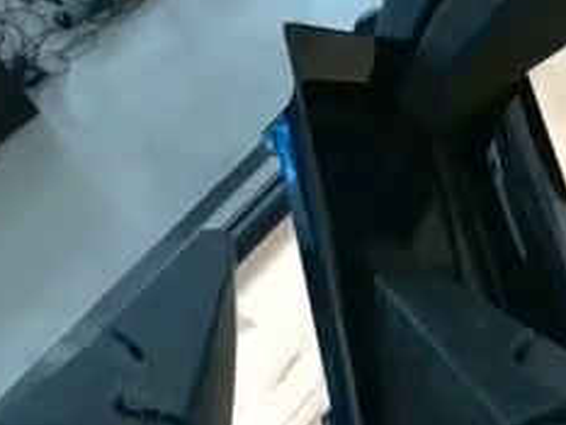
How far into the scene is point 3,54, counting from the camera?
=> Roughly 2960 millimeters.
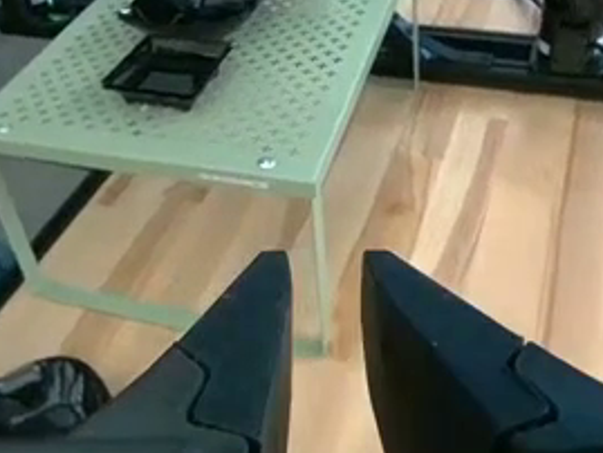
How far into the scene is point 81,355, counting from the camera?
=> Roughly 498 millimeters.
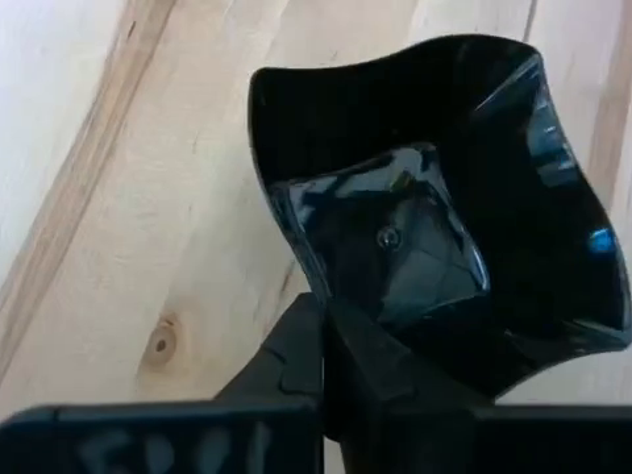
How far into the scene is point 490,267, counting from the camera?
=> Roughly 130 millimeters.
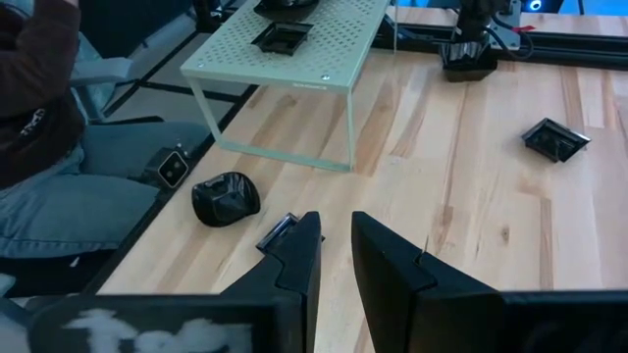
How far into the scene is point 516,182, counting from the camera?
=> Roughly 414 millimeters.
